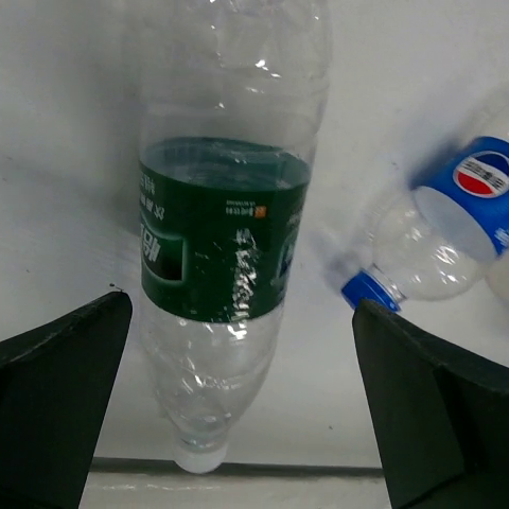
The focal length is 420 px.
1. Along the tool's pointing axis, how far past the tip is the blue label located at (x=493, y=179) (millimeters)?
approx. 78 millimeters
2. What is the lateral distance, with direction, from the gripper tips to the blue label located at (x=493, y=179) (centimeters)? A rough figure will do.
right: 12 centimeters
